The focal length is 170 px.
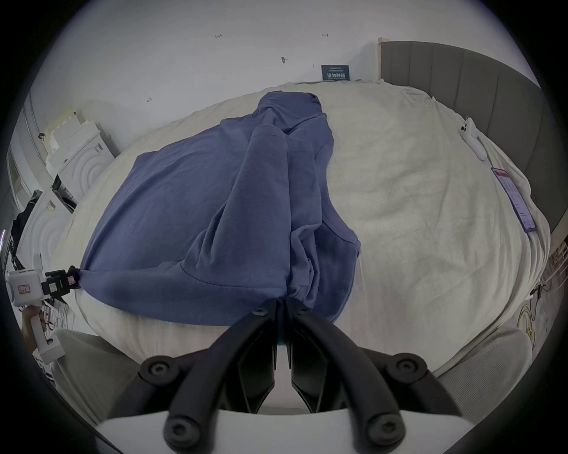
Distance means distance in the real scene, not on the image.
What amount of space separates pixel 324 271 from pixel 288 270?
0.03 metres

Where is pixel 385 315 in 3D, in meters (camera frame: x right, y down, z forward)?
(0.080, 0.070, 0.107)

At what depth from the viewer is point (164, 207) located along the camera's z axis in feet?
0.73

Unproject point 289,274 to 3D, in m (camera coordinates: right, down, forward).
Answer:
(0.004, 0.036, 0.125)

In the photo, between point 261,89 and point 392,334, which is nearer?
point 392,334

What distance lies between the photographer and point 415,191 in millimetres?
165

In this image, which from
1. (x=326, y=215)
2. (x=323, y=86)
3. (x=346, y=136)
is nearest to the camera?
(x=326, y=215)

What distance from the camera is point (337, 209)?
16.9 cm

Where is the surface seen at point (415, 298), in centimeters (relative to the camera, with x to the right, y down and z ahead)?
(11.2, 6.0, 10.7)

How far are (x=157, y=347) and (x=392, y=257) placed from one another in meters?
0.27

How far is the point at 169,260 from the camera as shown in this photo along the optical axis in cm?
17.0

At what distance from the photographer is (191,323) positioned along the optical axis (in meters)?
0.13

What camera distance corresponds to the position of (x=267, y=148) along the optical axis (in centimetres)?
17.2

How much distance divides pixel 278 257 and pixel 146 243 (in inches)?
8.09

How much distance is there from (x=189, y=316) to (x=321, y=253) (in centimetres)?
13.9

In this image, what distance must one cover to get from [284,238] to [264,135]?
0.13 m

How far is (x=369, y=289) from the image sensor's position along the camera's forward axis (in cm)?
12.1

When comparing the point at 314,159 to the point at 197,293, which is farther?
the point at 314,159

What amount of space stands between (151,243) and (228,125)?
0.970ft

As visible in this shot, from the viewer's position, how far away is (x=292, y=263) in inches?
5.20

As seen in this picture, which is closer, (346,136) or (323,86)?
(346,136)

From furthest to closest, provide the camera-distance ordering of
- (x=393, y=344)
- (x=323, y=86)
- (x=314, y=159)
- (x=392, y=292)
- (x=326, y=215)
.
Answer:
(x=323, y=86) > (x=314, y=159) > (x=326, y=215) > (x=392, y=292) > (x=393, y=344)

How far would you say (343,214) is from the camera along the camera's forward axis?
0.17m
